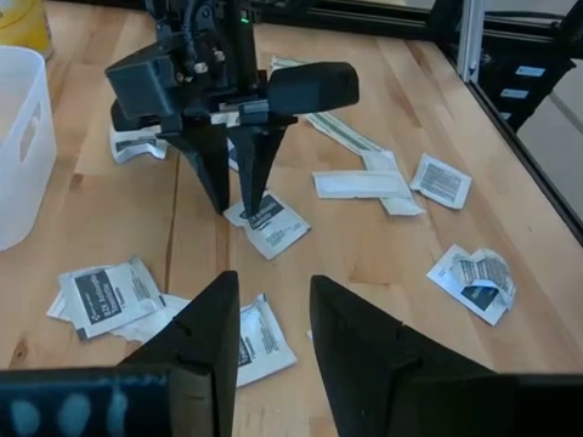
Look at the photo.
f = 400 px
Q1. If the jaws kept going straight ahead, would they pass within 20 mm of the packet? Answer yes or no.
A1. No

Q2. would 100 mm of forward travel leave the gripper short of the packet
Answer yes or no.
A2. Yes

